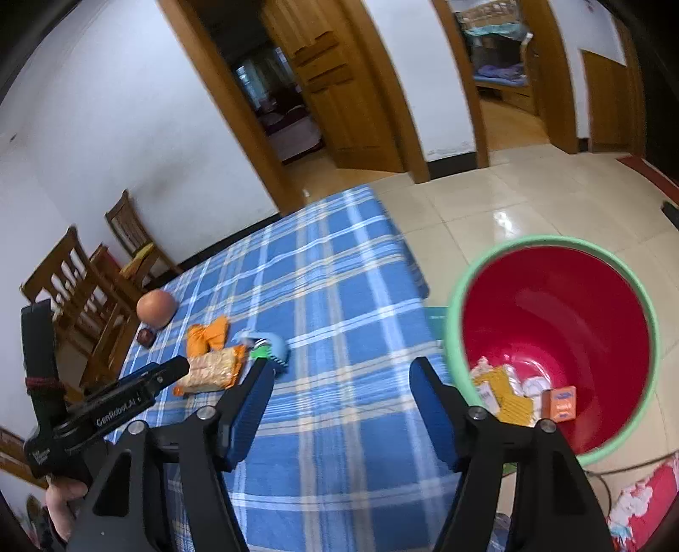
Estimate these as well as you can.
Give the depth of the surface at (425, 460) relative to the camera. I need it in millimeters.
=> 139 mm
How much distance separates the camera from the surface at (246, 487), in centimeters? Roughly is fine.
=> 16 cm
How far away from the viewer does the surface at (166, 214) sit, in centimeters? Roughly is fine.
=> 154 cm
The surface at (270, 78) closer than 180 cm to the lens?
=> no
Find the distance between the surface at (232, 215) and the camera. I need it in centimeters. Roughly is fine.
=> 162 cm
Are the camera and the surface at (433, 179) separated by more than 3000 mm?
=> no
